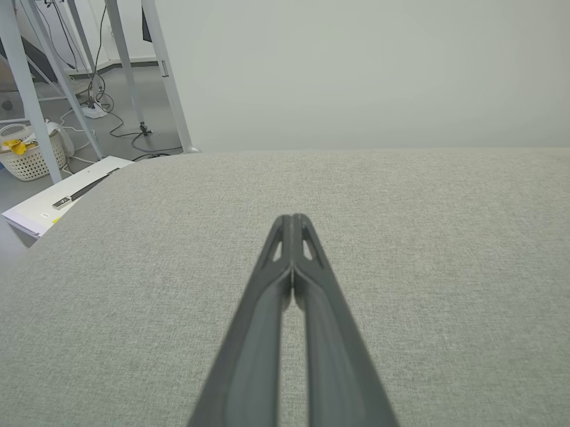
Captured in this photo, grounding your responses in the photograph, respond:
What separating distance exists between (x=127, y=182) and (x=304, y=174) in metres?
0.25

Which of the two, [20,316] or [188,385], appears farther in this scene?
[20,316]

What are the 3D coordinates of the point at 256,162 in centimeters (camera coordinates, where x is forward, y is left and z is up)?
(40.7, 4.1, 7.3)

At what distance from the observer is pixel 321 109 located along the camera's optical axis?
21.68 inches

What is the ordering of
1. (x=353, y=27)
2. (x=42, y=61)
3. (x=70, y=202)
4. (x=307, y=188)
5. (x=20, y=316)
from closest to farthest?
(x=20, y=316), (x=307, y=188), (x=353, y=27), (x=70, y=202), (x=42, y=61)

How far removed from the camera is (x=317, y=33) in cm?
46.7

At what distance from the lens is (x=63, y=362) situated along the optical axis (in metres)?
0.21

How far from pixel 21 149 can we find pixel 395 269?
137.3 centimetres

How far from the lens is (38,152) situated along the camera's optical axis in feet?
3.55

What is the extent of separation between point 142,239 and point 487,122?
644 mm

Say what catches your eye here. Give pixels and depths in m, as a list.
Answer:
- basket (26, 155): 1.053 m

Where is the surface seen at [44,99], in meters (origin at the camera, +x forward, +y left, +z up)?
(2.002, 1.762, 0.837)

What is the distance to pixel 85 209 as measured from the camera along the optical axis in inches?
14.05

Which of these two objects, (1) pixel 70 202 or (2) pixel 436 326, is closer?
(2) pixel 436 326

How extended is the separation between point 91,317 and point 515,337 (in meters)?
0.32

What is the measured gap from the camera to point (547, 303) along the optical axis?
0.703ft

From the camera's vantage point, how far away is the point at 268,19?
1.494 feet

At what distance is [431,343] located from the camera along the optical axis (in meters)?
0.20
